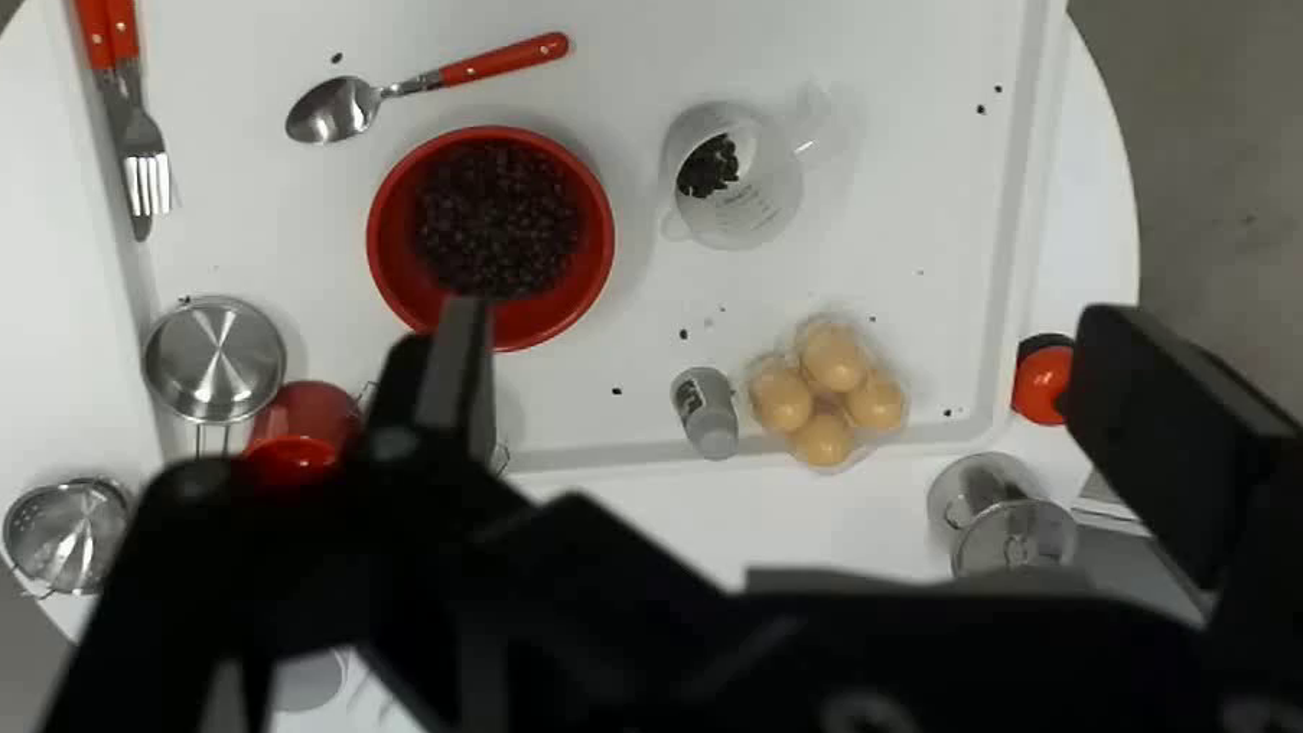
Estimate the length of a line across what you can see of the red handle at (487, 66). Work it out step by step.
Real span ≈ 8.8 cm
Endpoints: (443, 81), (567, 40)
Span in the image = √((567 - 443)² + (81 - 40)²) = 131 px
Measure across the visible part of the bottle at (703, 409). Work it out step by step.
Real span ≈ 6.9 cm
Endpoints: (697, 368), (712, 459)
Span in the image = √((712 - 697)² + (459 - 368)²) = 92 px
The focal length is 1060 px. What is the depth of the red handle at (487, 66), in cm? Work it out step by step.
Distance from the camera = focal length · real span / span in the image = 1060 · 8.8 / 131 = 71.2 cm
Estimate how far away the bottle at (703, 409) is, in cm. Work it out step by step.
Distance from the camera = focal length · real span / span in the image = 1060 · 6.9 / 92 = 79.5 cm
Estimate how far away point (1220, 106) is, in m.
1.61
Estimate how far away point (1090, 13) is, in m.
1.54
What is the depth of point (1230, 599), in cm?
8.8
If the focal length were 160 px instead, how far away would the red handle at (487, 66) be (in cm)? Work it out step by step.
Distance from the camera = focal length · real span / span in the image = 160 · 8.8 / 131 = 10.7 cm
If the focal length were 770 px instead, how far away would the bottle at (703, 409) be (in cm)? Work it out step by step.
Distance from the camera = focal length · real span / span in the image = 770 · 6.9 / 92 = 57.8 cm
